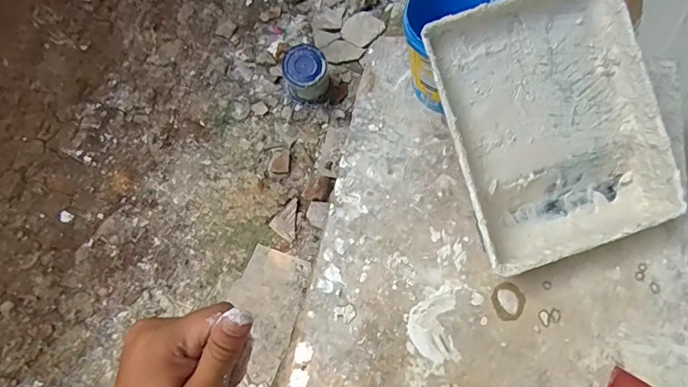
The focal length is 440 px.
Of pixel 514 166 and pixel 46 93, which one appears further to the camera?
pixel 46 93

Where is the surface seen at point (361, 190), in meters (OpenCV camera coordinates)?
(0.032, -0.003, 0.733)

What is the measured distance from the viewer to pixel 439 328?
2.042 ft

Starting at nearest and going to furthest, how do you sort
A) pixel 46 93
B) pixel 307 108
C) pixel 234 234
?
pixel 234 234 < pixel 307 108 < pixel 46 93

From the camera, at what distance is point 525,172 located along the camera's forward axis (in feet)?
2.072

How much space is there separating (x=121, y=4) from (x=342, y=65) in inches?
40.52

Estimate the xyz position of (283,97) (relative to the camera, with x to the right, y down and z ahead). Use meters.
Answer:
(-0.214, -0.347, 1.633)

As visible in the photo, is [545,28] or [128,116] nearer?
[545,28]

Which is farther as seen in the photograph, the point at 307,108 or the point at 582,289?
the point at 307,108

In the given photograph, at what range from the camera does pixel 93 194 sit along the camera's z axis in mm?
1562

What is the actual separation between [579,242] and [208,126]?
135.5 cm

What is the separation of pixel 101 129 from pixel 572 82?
161.9 centimetres

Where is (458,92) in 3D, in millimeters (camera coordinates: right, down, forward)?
(162, -141, 617)

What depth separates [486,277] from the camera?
647 millimetres

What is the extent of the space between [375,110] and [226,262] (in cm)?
82.3

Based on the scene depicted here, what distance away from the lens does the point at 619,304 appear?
1.977ft

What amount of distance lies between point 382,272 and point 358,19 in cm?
134.4

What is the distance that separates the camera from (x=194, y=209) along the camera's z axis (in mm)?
1501

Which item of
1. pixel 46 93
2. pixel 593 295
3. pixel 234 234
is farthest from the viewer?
pixel 46 93

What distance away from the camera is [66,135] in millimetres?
1686

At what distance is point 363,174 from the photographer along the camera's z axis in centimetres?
74.4

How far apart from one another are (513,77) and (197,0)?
1.642 m

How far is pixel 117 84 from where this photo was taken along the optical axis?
1.761 metres
